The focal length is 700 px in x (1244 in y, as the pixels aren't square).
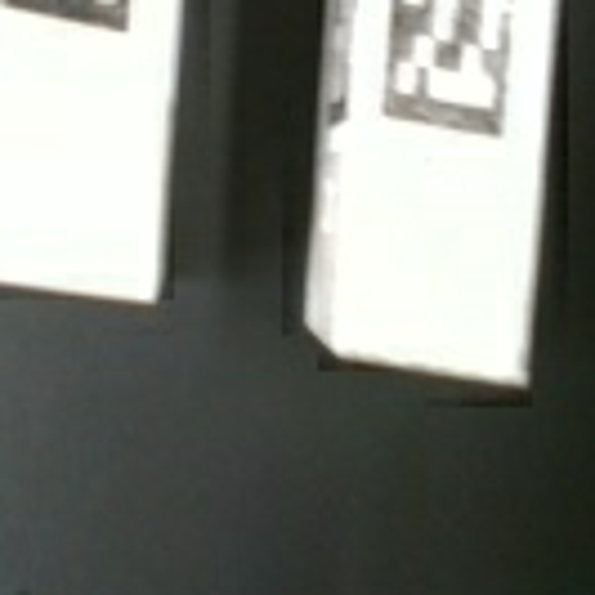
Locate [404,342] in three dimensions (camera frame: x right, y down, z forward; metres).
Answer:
(0.016, 0.004, 0.105)

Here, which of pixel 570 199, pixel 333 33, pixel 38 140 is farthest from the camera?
pixel 570 199

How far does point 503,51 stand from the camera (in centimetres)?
10.5

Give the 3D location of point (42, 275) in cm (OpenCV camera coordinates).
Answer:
(-3.5, -0.2, 9.8)

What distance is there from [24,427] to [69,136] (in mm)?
43

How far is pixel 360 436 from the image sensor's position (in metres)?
0.136

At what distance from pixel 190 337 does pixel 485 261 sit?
0.055 meters

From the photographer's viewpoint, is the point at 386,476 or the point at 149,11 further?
the point at 386,476

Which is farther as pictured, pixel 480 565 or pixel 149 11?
pixel 480 565

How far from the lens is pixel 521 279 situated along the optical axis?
10.7cm

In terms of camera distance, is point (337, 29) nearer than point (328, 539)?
Yes

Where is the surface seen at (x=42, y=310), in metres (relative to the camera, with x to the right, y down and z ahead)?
(-0.046, 0.001, 0.127)

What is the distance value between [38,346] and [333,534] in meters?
0.058

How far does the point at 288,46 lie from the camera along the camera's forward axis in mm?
131

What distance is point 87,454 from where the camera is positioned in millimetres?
129

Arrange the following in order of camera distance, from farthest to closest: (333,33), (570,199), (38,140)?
(570,199)
(333,33)
(38,140)

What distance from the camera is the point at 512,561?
141 millimetres

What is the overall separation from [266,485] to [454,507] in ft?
0.122

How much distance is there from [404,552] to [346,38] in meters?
0.060

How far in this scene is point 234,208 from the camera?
5.14 inches

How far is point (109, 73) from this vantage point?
0.320 ft

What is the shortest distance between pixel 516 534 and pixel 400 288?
0.054 m

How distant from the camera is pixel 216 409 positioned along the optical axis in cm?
13.2
